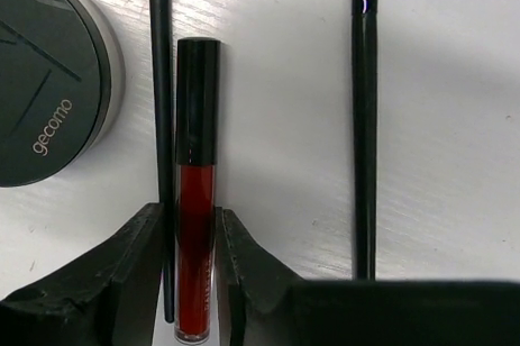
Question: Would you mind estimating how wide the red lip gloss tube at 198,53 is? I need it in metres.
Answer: 0.012 m.

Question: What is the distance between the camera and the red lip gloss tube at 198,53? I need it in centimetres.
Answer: 13.2 cm.

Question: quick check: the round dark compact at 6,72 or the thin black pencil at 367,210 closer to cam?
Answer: The round dark compact.

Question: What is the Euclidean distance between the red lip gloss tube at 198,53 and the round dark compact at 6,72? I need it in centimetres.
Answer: 5.4 cm.

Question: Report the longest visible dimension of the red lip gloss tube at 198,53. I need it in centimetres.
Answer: 10.6 cm.

